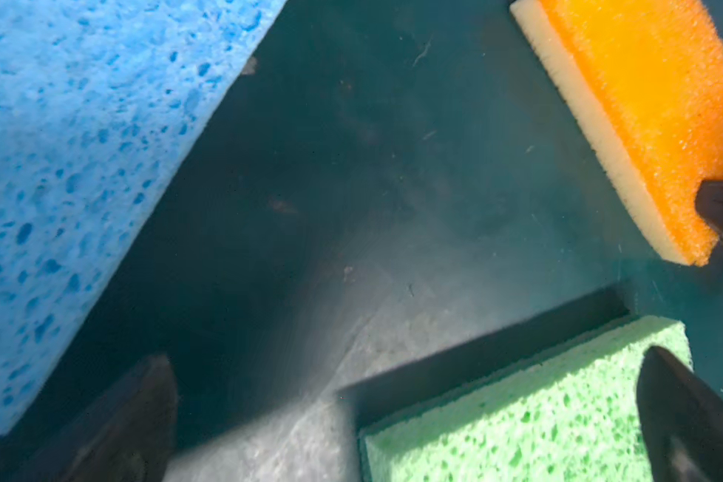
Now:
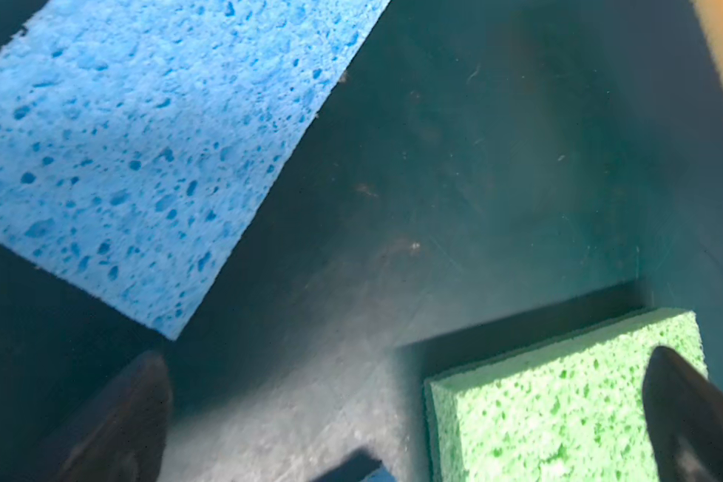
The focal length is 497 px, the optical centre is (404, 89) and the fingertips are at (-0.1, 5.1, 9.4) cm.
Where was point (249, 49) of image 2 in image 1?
[106, 43]
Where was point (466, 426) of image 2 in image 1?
out of view
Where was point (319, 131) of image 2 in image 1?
[218, 139]
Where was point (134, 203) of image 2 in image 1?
out of view
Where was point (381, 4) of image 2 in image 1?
out of view
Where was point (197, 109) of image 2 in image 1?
[30, 127]
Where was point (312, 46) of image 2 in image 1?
[196, 34]
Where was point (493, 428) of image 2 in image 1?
out of view
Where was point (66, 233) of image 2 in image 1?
out of view
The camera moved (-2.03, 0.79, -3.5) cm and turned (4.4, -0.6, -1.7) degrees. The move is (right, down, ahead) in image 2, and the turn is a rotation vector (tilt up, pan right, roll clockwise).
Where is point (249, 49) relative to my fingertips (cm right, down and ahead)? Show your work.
In image 1: (106, 43)
Lens distortion: small
Without the rotation = (106, 43) rotated by (-4.4, 0.6, 1.7) degrees = (115, 73)
Disparity in x = 115 - 249 = -134 px
Pixels from centre = 115 - 404 = -289 px
Depth = (focal length * move right - pixels from centre * move ahead) / disparity = (497 * (-2.03) - (-289) * (-3.5)) / (-134) = (-1008.91 - 1011.5) / (-134) = -2020.41 / (-134) = 15.1 cm
Right of the camera = (x - centre x) * depth / focal length = (249 - 404) * 15.1 / 497 = -4.7 cm
Down from the camera = (y - centre y) * depth / focal length = (49 - 89) * 15.1 / 497 = -1.2 cm
Offset = (right, down, depth) - fingertips = (-4.7, -1.2, 15.1) - (-0.1, 5.1, 9.4) = (-4.6, -6.3, 5.7) cm
Between the fingers? no
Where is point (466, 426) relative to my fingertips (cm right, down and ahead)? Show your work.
In image 1: out of view, so can't triangulate
Depth ≈ 15.1 cm
Right of the camera ≈ 1.9 cm
Down from the camera ≈ 9.5 cm
Offset = (right, down, depth) - fingertips = (1.9, 9.5, 15.1) - (-0.1, 5.1, 9.4) = (2.0, 4.4, 5.7) cm
Between the fingers? no
